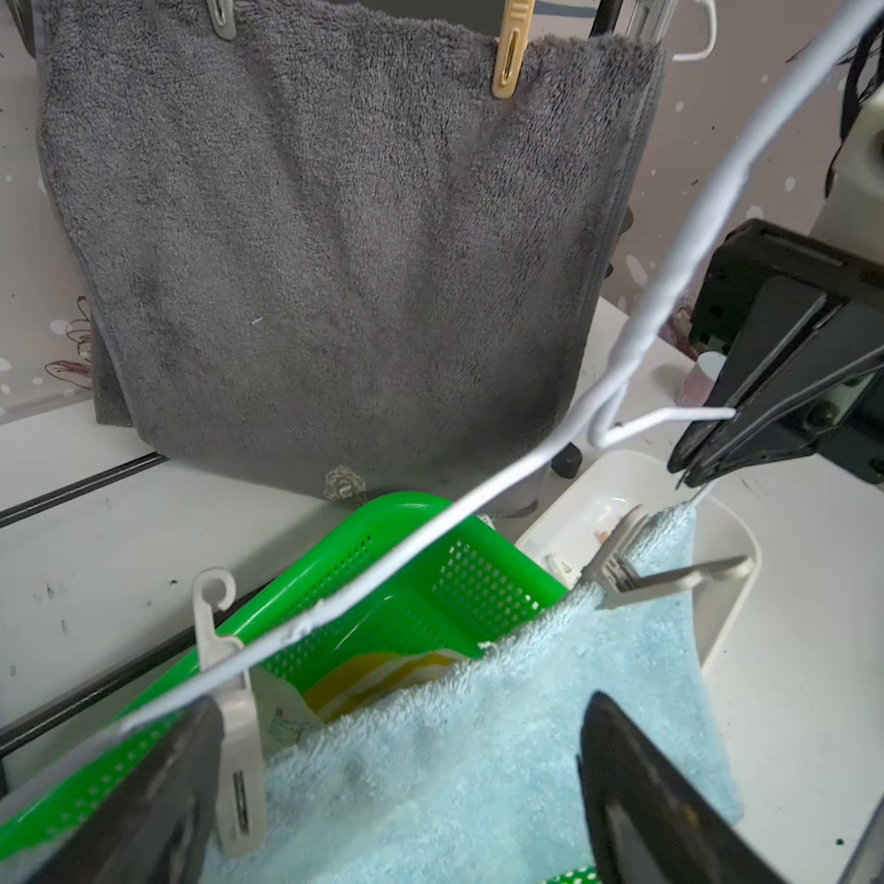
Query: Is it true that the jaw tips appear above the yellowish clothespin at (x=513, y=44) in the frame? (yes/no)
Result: No.
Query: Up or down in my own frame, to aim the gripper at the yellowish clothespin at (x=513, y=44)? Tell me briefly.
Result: It's up in the gripper's frame.
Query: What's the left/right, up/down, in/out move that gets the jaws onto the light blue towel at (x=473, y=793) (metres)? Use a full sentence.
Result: Measured from the fingertips in the gripper frame, the light blue towel at (x=473, y=793) lies 0.032 m right, 0.141 m down and 0.064 m forward.
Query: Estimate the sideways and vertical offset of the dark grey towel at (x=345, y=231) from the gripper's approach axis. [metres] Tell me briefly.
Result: Go 0.037 m left and 0.049 m up.
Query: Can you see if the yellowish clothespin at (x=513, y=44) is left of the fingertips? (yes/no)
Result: No.
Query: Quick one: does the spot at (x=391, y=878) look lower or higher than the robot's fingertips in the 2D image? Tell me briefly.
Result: In the 2D image, the spot at (x=391, y=878) appears lower than the robot's fingertips.
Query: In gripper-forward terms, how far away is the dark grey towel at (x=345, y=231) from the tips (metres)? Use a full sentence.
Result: To be level with the dark grey towel at (x=345, y=231), the gripper must still advance 0.302 m.
